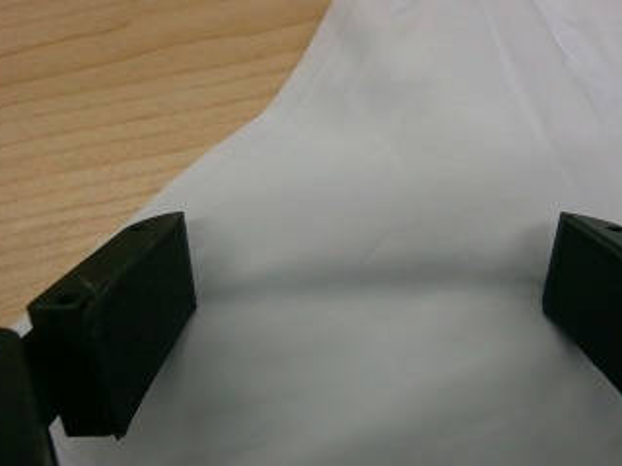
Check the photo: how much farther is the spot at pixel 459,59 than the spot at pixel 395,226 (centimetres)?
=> Approximately 2.4 centimetres.
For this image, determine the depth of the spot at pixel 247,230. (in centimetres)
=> About 10.8 centimetres.
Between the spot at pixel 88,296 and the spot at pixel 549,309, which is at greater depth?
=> The spot at pixel 549,309 lies farther out.
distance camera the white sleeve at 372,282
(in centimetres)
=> Roughly 10.0 centimetres.
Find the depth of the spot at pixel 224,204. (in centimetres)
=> It's 11.1 centimetres away.
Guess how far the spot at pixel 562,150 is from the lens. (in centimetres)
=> The camera is 11.4 centimetres from the spot at pixel 562,150.
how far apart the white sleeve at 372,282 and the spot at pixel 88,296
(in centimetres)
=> Around 6.0 centimetres, point to point.
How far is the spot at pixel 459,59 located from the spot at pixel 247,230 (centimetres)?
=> That's roughly 8.6 centimetres.
